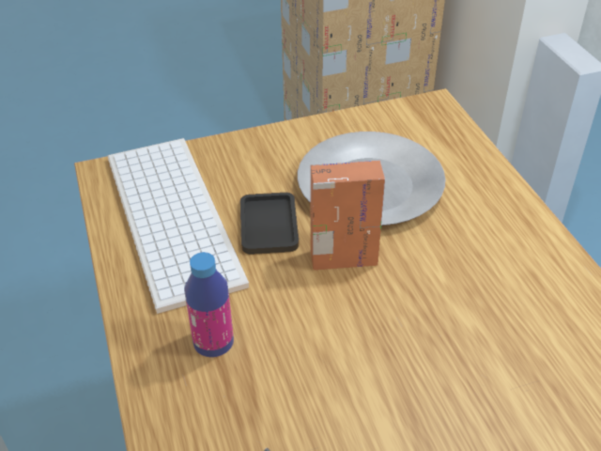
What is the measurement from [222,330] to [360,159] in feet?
1.457

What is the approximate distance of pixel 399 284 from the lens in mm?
1064

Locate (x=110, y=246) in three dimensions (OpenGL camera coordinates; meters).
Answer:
(-0.280, -0.031, -1.125)

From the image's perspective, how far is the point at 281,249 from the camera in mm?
1107

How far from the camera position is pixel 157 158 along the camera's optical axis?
125.1 cm

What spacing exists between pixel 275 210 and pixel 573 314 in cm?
45.4

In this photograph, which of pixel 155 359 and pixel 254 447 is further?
pixel 155 359

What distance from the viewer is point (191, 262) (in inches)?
35.08

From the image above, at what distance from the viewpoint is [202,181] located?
1211 millimetres

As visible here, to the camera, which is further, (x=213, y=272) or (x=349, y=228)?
(x=349, y=228)

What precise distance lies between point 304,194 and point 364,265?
161mm

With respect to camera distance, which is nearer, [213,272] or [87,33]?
[213,272]

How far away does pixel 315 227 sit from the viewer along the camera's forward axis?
102.8cm

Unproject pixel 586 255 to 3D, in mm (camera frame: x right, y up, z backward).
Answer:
(413, -43, -1102)

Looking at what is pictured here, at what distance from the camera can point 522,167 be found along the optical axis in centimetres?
215.0

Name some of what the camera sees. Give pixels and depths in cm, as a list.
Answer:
- bottle [208, 307]: 91.0 cm
- keyboard [172, 220]: 114.0 cm

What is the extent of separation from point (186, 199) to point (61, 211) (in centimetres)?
151.3

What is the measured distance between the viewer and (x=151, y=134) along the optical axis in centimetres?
286.7
